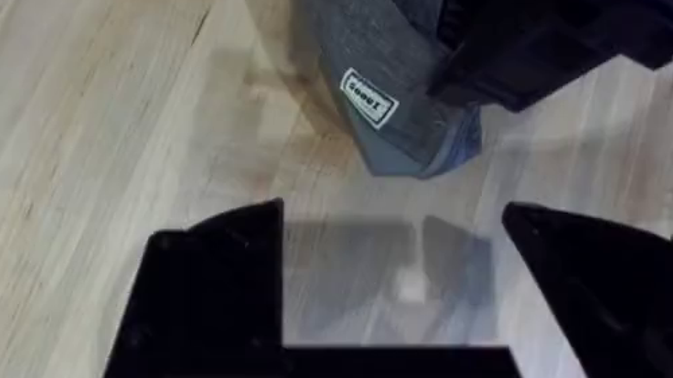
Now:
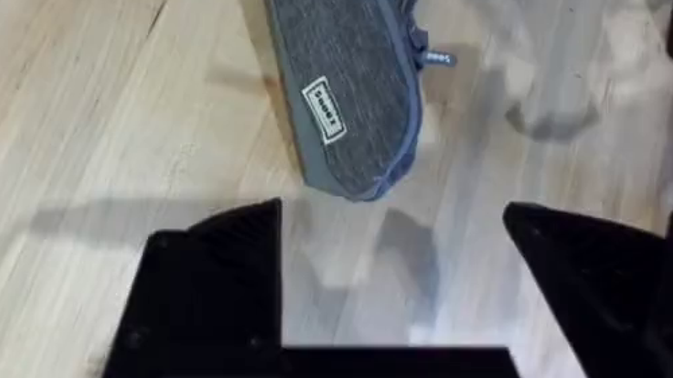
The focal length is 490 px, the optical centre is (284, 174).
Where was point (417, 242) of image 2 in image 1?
[455, 234]
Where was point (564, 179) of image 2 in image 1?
[625, 168]
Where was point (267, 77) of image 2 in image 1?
[301, 75]
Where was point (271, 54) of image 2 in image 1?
[305, 54]
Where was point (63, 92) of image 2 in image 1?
[119, 97]
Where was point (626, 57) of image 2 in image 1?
out of view
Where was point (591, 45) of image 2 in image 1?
hidden
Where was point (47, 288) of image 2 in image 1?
[102, 269]
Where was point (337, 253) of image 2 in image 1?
[369, 243]
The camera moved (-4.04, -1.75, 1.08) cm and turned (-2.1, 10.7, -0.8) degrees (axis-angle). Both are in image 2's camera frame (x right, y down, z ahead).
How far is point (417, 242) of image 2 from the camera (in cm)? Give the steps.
Same point in image 1: (455, 234)
Lens distortion: small
Without the rotation = (455, 234) rotated by (2.1, -10.7, 0.8) degrees = (356, 215)
Disparity in x = 356 - 417 = -61 px
Pixels from centre = 356 - 284 = 72 px
Depth = (focal length * move right - pixels from centre * move ahead) / disparity = (490 * (-4.04) - 72 * 1.08) / (-61) = (-1979.6 - 77.76) / (-61) = -2057.36 / (-61) = 33.7 cm
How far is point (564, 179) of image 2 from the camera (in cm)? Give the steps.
Same point in image 1: (625, 168)
Lens distortion: small
Without the rotation = (625, 168) rotated by (2.1, -10.7, 0.8) degrees = (504, 155)
Disparity in x = 504 - 564 = -60 px
Pixels from centre = 504 - 284 = 220 px
Depth = (focal length * move right - pixels from centre * move ahead) / disparity = (490 * (-4.04) - 220 * 1.08) / (-60) = (-1979.6 - 237.6) / (-60) = -2217.2 / (-60) = 37.0 cm
